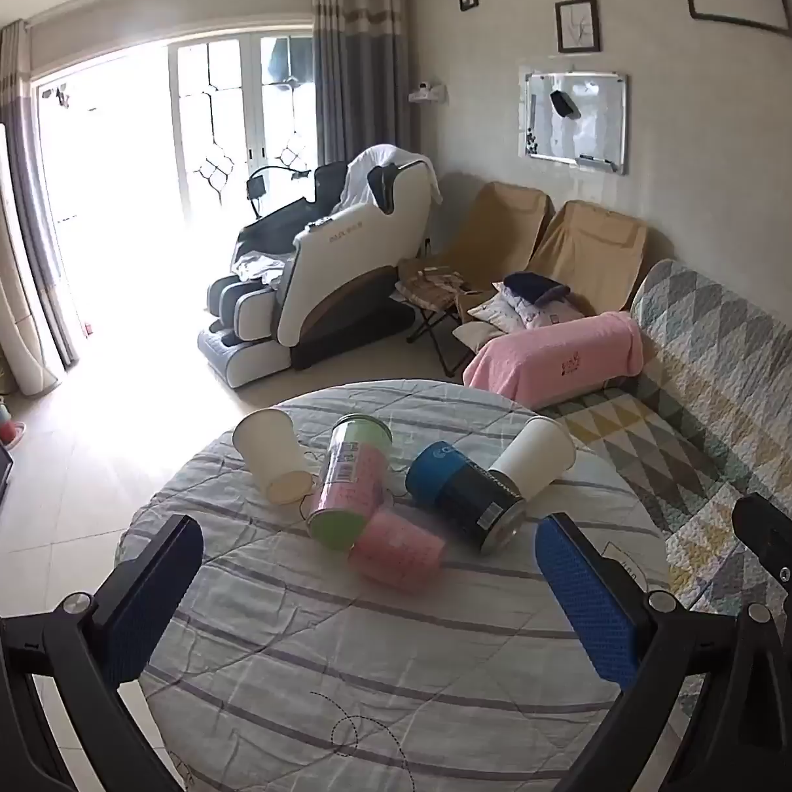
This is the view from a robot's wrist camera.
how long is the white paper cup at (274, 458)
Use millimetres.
108 millimetres
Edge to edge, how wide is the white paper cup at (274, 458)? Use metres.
0.060 metres
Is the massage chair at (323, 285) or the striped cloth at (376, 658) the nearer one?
the striped cloth
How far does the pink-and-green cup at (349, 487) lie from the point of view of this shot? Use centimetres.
35.0 centimetres
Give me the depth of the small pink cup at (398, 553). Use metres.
0.307 metres
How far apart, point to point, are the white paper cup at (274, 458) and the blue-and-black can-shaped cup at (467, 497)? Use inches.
7.6 inches
